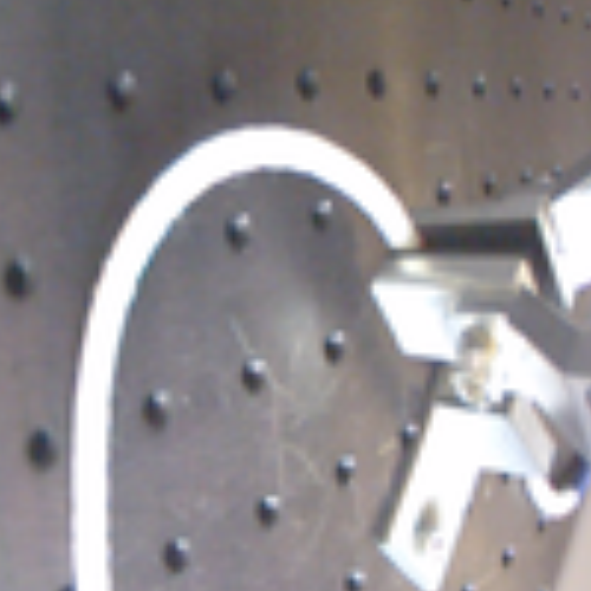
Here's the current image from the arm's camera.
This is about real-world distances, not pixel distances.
The distance from the spot at (233, 328) to the spot at (245, 564) is 0.040 m.
In camera coordinates, the spot at (20, 156) has a depth of 0.106 m.
In this photo, of the spot at (67, 97) and the spot at (245, 564), the one closer to the camera is the spot at (67, 97).
